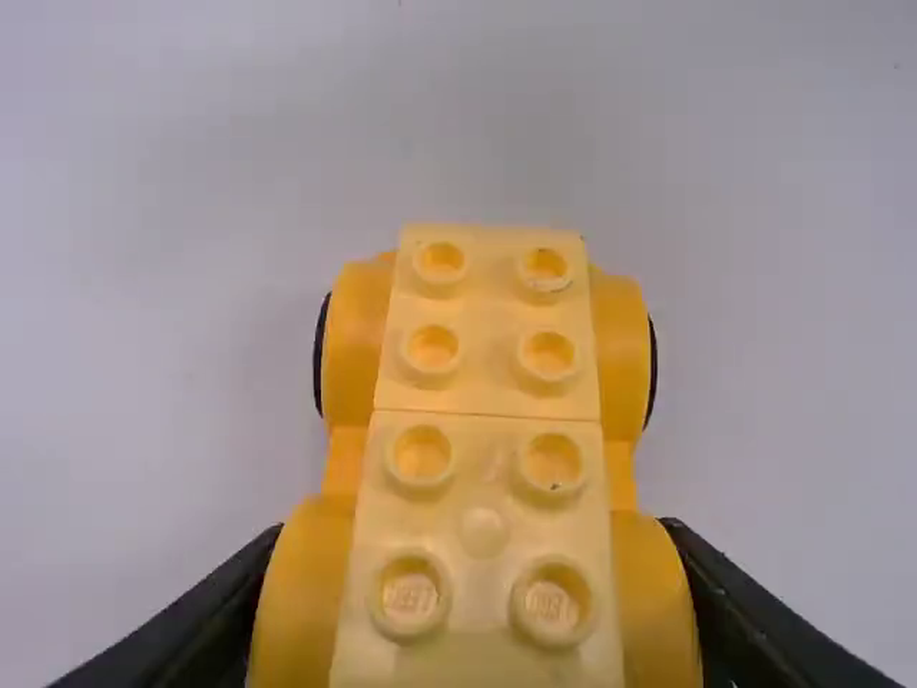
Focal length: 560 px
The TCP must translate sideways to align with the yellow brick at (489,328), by 0.2cm to the right.
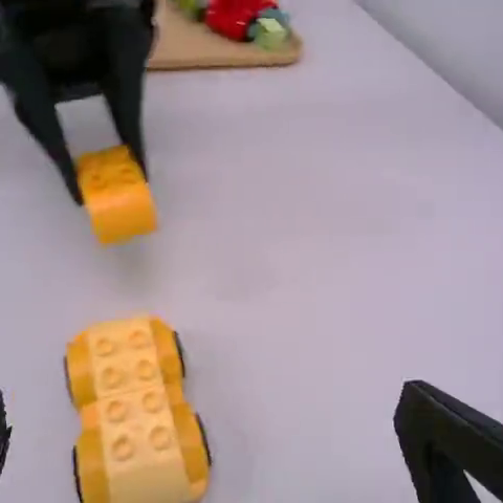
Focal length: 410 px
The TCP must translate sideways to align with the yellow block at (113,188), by 4.4cm to the left.
